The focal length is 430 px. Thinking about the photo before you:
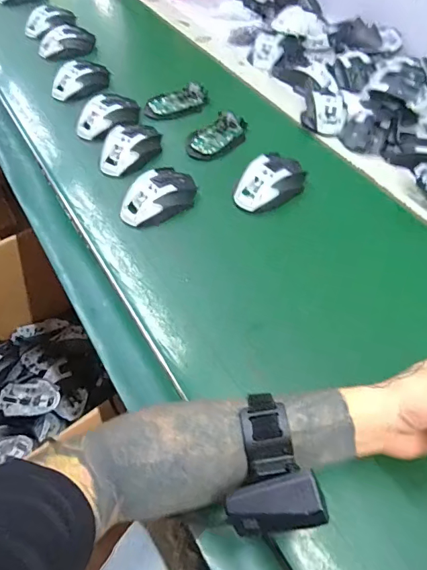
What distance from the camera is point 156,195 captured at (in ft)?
1.923

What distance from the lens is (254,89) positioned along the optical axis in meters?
0.803

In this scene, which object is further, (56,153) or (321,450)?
(56,153)

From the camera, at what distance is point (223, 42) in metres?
0.889

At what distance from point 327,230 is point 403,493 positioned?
44.9cm

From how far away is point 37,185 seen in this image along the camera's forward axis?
0.639 metres

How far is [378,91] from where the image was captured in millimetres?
715

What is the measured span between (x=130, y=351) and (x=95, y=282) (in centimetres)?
10.7

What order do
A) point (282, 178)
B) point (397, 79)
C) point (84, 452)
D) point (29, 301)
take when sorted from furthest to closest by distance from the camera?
point (29, 301), point (397, 79), point (282, 178), point (84, 452)

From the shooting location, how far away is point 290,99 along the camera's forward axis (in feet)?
2.569

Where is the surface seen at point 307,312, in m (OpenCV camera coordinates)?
(0.171, 0.051, 0.785)

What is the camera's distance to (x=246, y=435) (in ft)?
1.075

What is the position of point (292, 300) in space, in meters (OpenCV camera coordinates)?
(0.145, 0.029, 0.788)

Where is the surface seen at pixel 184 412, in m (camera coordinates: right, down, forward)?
(-0.023, 0.101, 0.340)

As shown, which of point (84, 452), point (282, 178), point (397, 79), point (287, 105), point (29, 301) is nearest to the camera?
point (84, 452)

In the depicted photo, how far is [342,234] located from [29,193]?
50.7 centimetres

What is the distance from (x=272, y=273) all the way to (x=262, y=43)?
0.454m

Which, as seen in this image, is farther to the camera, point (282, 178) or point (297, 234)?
point (297, 234)

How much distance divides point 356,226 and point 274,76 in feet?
1.121

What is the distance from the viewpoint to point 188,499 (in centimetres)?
32.8

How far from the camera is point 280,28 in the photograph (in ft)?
2.743

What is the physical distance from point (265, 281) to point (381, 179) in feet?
0.840

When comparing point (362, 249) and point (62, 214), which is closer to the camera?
point (62, 214)
